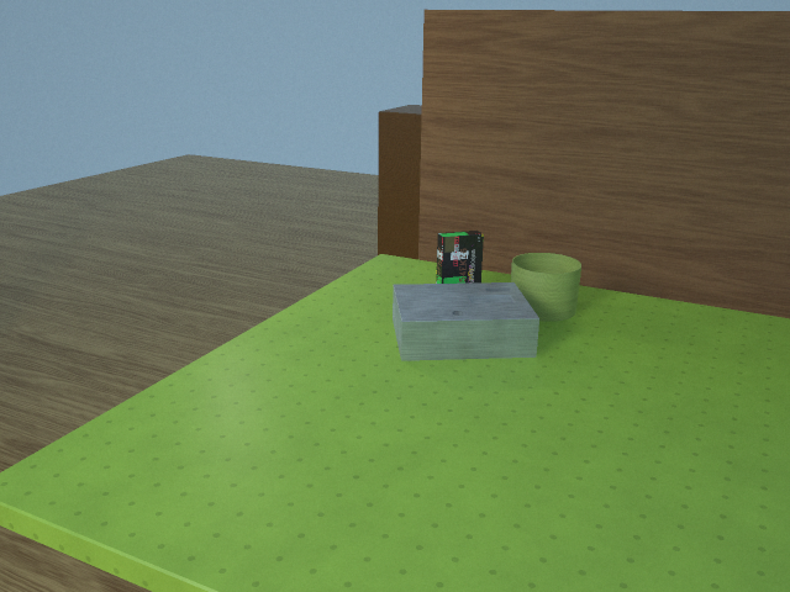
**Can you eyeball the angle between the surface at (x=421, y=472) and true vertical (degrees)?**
90°

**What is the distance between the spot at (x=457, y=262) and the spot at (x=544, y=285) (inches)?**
5.5 inches

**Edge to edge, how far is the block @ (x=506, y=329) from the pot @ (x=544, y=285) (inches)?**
0.5 inches

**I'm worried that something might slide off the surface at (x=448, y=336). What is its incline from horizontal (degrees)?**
90°

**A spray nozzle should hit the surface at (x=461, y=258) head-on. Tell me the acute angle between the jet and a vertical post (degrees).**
90°

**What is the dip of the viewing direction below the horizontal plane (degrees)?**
21°

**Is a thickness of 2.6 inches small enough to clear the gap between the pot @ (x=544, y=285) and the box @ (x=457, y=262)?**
No

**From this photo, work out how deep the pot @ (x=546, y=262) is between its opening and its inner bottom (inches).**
2.8 inches

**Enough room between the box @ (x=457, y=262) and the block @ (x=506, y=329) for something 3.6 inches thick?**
No

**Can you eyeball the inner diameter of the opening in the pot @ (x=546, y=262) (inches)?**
4.0 inches

